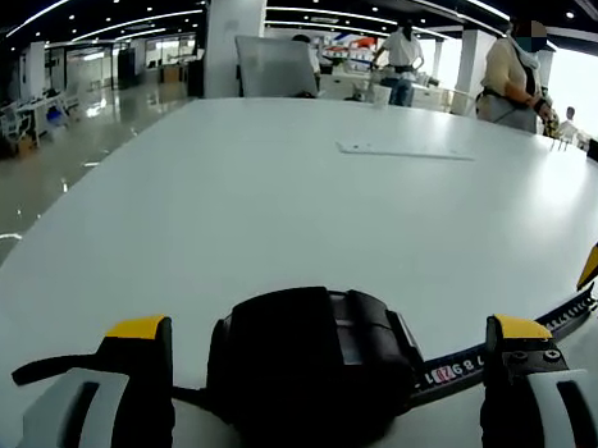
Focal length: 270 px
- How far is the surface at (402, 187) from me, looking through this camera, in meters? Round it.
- 0.37 meters.
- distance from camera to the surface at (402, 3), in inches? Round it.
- 151 inches.
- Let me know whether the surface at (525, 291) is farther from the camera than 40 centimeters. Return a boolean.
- False
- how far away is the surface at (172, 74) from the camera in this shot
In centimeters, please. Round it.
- 431 centimeters.
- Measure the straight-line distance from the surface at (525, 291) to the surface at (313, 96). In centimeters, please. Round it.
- 129 centimeters.
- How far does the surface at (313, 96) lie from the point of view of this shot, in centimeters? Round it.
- 126 centimeters.
